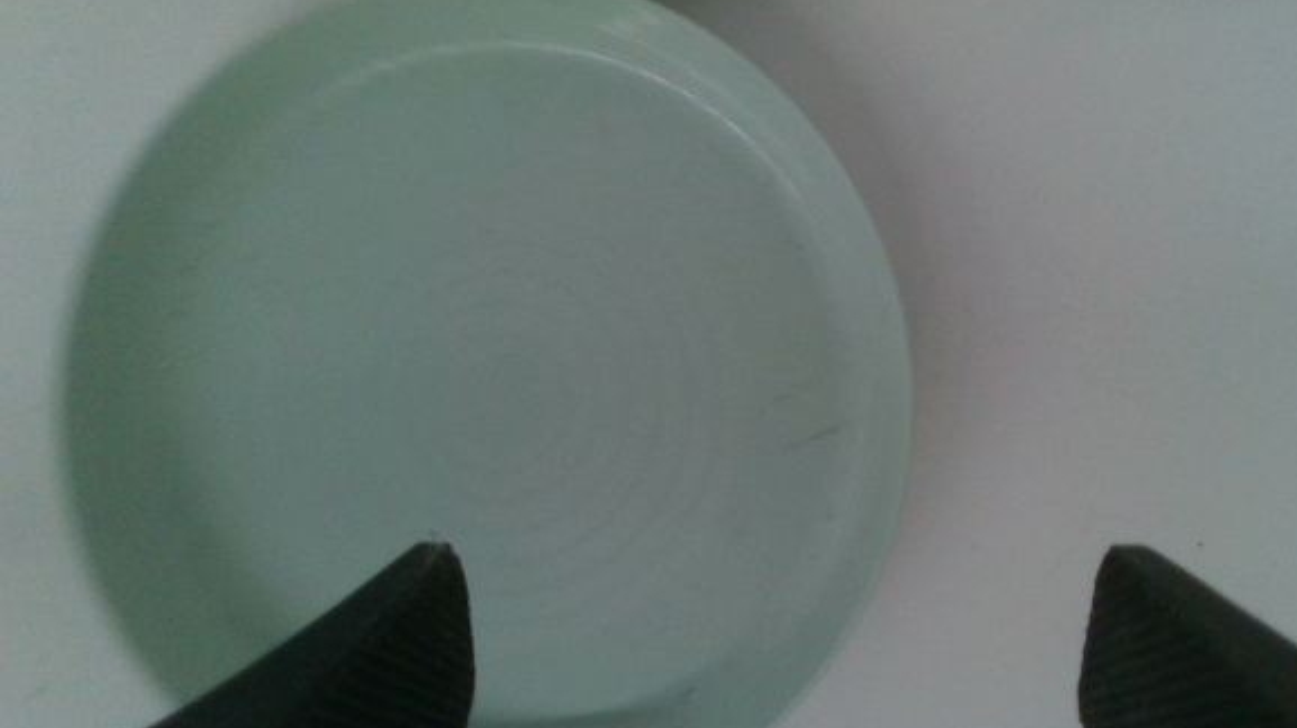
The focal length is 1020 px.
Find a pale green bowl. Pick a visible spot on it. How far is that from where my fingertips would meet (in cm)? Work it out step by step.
Where the fingertips would meet: at (776, 626), depth: about 11.9 cm
Pale green bowl: at (486, 358), depth: about 23.7 cm
Forward = object depth - fingertip depth = 23.7 - 11.9 = 11.8 cm
Right of the fingertips: about -6.1 cm
Down from the fingertips: about -3.1 cm
Distance = sqrt(forward^2 + right^2 + down^2) = sqrt(11.8^2 + (-6.1)^2 + (-3.1)^2) = 13.6 cm
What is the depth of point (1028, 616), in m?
0.23
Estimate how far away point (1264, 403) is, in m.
0.23
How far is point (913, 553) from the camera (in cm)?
23.6
